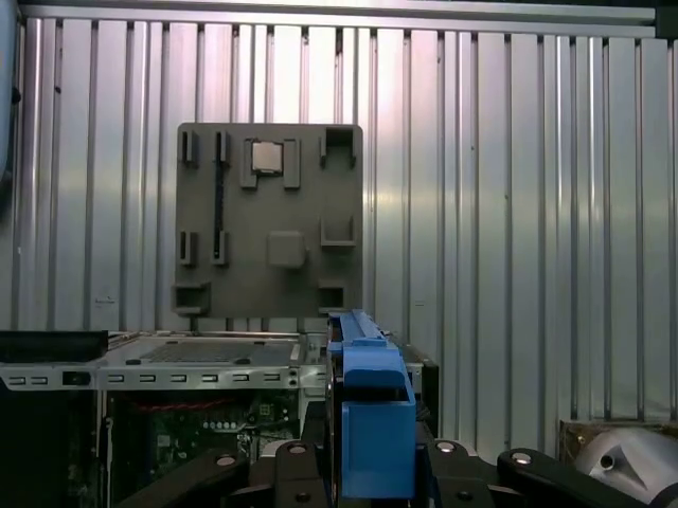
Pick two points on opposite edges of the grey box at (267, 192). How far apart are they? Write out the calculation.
Physical size ≈ 21.7 cm
Opposite edges: (267, 124), (267, 316)
Apparent size = 316 - 124 = 192 px
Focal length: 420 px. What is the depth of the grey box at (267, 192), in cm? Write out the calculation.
Depth = focal length * physical size / apparent size = 420 * 21.7 / 192 = 47.5 cm
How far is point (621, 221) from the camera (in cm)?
49.6
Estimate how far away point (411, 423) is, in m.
0.12
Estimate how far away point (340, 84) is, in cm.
48.7
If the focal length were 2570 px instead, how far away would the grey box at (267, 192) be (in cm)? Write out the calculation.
Depth = focal length * physical size / apparent size = 2570 * 21.7 / 192 = 290.5 cm
